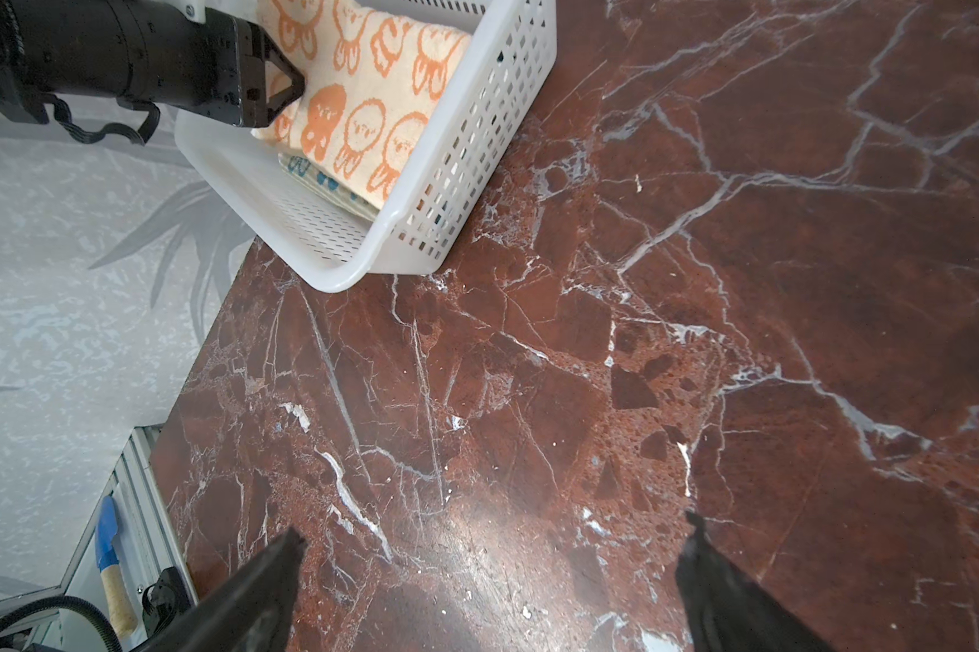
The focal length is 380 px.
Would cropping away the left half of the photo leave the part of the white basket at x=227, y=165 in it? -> no
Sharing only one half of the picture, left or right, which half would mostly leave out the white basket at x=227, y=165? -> right
